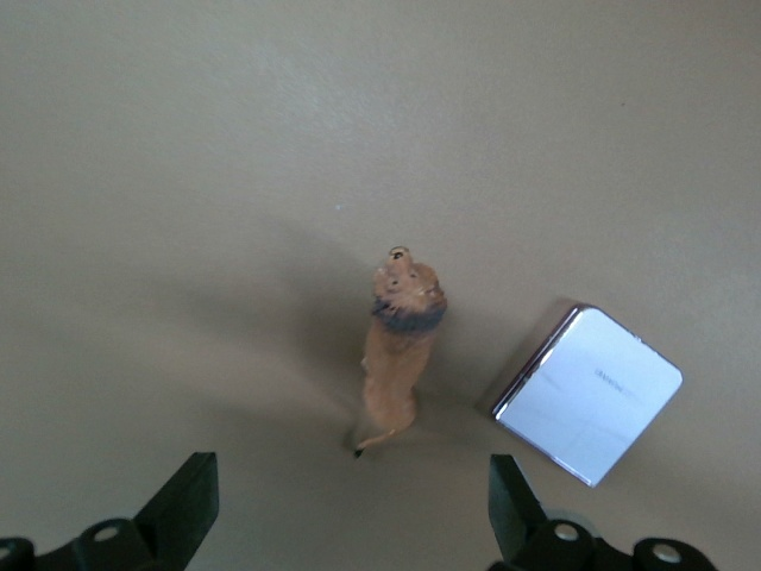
fingertip approach distance the lion (millimeters): 75
the phone distance from lens (millimeters): 281
left or right from the jaws to the phone: right
gripper lateral delta to the lion (millimeters): right by 18
